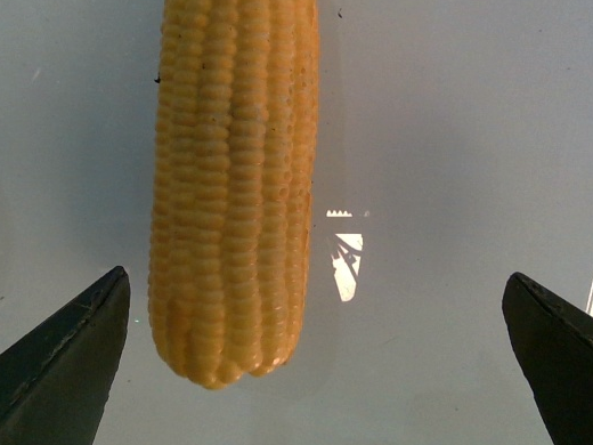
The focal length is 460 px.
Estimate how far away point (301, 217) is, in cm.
12.7
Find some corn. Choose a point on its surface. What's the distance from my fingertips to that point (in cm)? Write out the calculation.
Where the fingertips would meet: at (314, 286), depth ≈ 10.0 cm
Corn: at (234, 145), depth ≈ 11.4 cm
Forward = object depth - fingertip depth = 11.4 - 10.0 = 1.4 cm
Right of the fingertips ≈ -1.9 cm
Down from the fingertips ≈ -3.2 cm
Total distance = √(forward² + right² + down²) = √(1.4² + (-1.9)² + (-3.2)²) = 4.0 cm
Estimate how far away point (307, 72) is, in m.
0.123
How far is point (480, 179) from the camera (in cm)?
16.9
